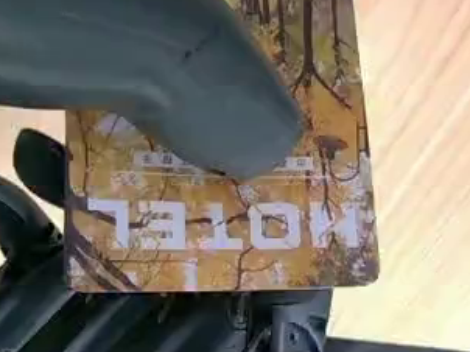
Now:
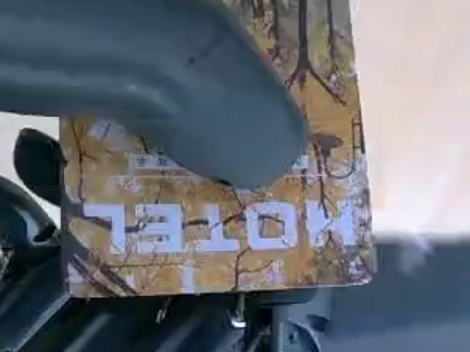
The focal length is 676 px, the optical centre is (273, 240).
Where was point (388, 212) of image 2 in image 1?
[454, 322]
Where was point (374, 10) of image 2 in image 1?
out of view
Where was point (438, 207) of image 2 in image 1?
out of view
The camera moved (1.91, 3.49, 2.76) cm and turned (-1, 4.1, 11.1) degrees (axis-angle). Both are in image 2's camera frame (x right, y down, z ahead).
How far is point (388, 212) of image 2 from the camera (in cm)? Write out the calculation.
In image 1: (454, 322)
Lens distortion: small
Corrected for the turn = (454, 322) rotated by (1, -4.1, -11.1) degrees = (414, 278)
Shift in y = 278 − 212 = 66 px
Pixels from centre = 278 − 240 = 38 px
Depth = (focal length × move down − pixels from centre × move ahead) / shift = (676 × 3.49 − 38 × 2.76) / 66 = (2359.24 − 104.88) / 66 = 2254.36 / 66 = 34.2 cm
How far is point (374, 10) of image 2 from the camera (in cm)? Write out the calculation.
In image 1: out of view, so can't triangulate
Depth ≈ 25.6 cm
